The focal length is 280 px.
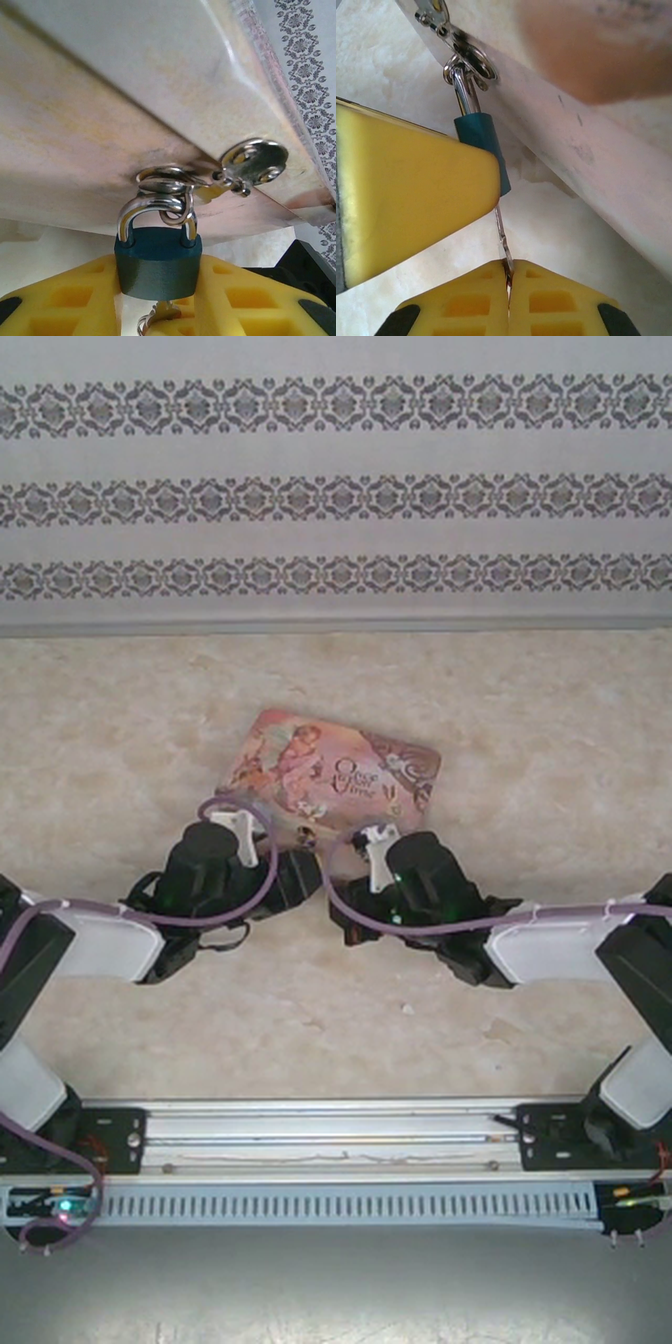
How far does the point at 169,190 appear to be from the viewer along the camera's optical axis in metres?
0.065

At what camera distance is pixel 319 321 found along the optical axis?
5.7 centimetres

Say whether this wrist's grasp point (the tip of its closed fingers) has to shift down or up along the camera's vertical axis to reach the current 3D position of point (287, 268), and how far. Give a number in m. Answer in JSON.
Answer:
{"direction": "down", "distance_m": 0.021}

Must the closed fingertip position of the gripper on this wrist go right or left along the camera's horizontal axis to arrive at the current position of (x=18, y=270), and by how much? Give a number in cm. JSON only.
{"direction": "left", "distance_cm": 6.3}

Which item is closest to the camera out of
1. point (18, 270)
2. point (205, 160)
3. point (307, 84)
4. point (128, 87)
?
point (128, 87)

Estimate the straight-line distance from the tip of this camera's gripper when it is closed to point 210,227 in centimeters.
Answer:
5.0

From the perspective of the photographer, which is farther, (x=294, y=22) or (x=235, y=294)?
(x=294, y=22)

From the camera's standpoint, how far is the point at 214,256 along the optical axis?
0.271 m

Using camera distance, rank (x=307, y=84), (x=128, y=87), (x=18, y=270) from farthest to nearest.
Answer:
(x=307, y=84), (x=18, y=270), (x=128, y=87)

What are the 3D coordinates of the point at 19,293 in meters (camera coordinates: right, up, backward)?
(-0.036, -0.030, -0.064)

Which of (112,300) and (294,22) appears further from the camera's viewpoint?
(294,22)

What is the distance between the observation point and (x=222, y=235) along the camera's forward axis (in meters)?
0.159

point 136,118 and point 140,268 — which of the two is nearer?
point 136,118

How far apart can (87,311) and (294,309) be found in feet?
0.149

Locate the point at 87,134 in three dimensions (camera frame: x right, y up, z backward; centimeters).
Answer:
(-1.5, 0.6, -5.1)

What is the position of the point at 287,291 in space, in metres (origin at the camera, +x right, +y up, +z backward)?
(0.029, -0.031, -0.068)

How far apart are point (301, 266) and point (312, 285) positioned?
0.014m

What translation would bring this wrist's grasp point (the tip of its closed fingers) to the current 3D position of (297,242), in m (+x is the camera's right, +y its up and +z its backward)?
(0.077, -0.007, -0.065)

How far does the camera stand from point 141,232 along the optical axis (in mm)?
81

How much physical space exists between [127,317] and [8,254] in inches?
3.36

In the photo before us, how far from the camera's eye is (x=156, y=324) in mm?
105

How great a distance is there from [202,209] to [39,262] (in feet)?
0.267

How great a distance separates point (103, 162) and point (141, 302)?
5.77 inches

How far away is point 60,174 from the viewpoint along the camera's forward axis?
0.213ft

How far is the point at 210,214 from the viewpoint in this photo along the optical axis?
116mm

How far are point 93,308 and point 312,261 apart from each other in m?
0.127

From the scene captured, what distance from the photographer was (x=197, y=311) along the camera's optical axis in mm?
84
